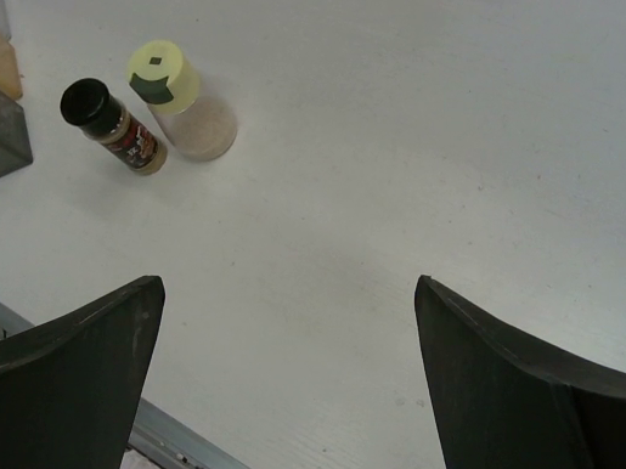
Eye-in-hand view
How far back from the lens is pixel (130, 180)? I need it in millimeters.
~455 mm.
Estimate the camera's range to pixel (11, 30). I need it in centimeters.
~53.8 cm.
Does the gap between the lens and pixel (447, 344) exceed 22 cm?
Nope.
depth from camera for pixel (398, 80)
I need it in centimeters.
~43.7 cm.
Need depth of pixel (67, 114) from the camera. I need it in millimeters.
~359 mm.
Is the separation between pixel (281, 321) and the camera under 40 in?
Yep.
